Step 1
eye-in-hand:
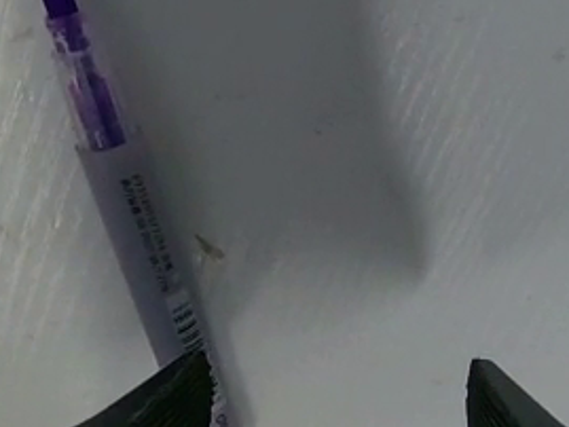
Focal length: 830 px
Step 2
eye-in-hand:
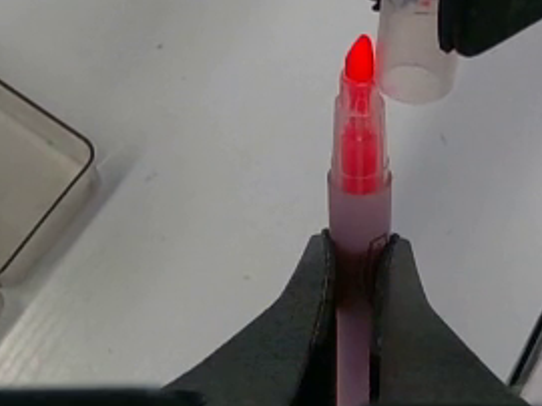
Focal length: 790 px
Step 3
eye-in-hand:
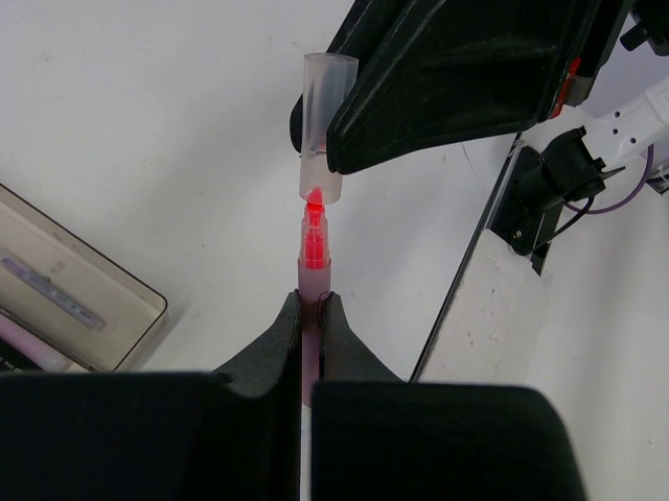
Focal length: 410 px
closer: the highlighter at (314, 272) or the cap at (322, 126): the cap
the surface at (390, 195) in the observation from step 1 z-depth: 16 centimetres
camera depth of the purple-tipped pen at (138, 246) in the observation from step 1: 15 centimetres
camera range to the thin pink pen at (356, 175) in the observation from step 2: 13 centimetres
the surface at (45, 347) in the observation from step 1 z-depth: 16 centimetres
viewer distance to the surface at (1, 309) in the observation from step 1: 15 centimetres
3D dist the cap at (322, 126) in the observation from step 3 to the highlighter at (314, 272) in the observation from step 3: 4 centimetres
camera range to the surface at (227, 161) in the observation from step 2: 46 centimetres
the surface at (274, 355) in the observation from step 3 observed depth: 9 centimetres
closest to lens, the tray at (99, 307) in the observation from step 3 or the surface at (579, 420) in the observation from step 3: the tray at (99, 307) in the observation from step 3
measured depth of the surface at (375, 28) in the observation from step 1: 14 centimetres
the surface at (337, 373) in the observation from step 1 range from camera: 17 centimetres
